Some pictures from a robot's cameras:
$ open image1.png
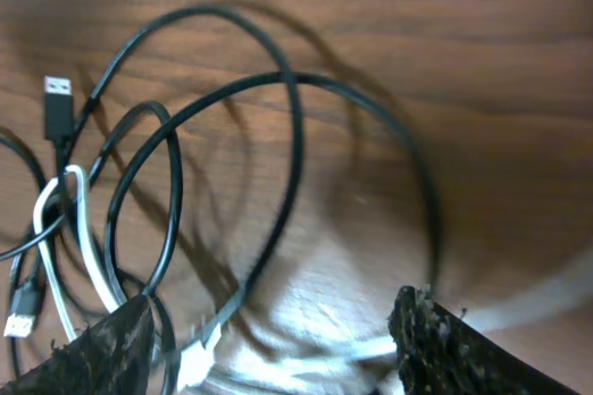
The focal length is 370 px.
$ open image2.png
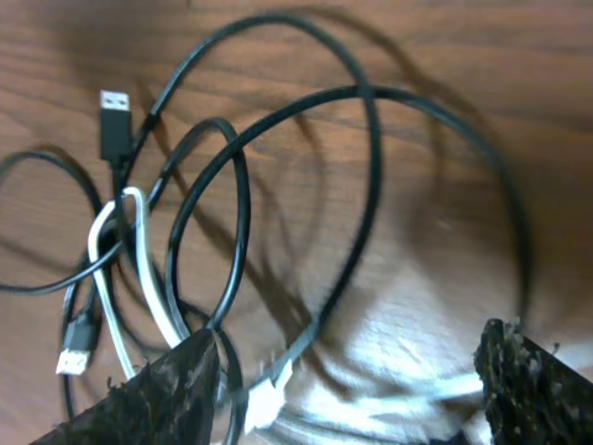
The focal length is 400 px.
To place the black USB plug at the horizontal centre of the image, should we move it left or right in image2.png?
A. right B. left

A

